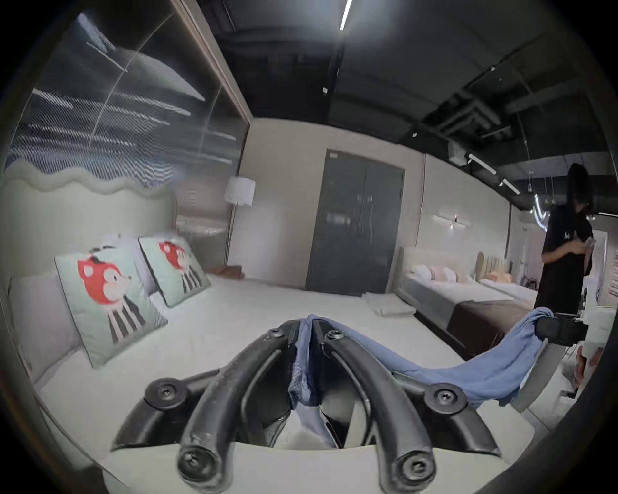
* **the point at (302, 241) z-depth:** 114.6 in
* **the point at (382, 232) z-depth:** 116.7 in
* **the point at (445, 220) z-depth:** 116.6 in
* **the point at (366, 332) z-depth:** 34.2 in
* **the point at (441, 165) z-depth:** 111.6 in
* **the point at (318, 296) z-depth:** 51.5 in
